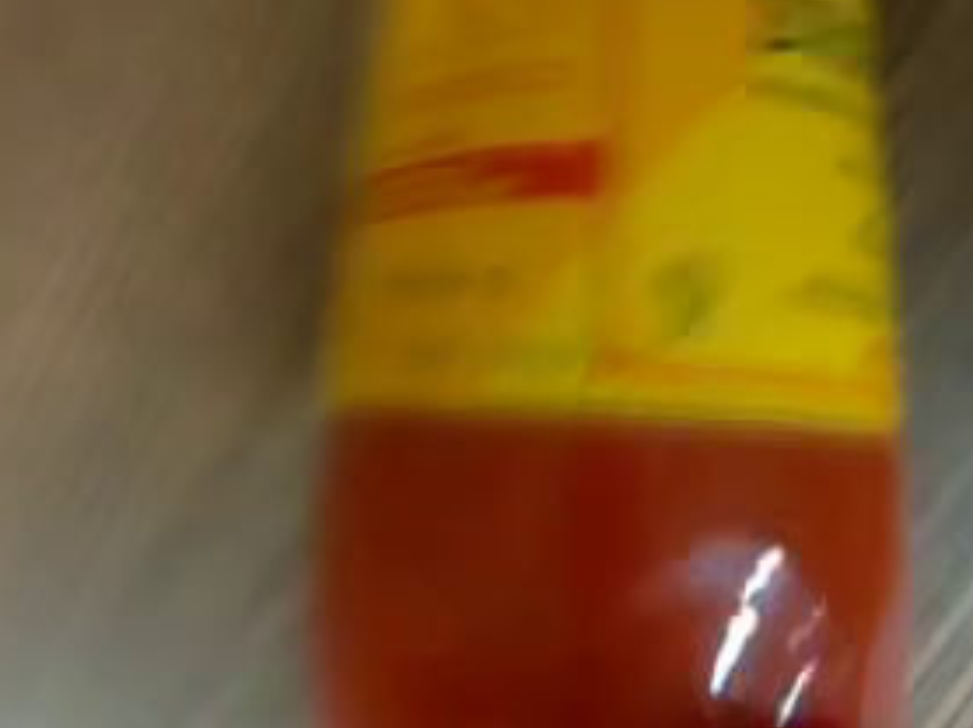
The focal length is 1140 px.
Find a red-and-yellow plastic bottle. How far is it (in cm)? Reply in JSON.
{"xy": [607, 442], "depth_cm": 9.2}
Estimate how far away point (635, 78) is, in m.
0.094
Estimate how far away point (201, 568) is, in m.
0.154
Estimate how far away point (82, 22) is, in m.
0.151
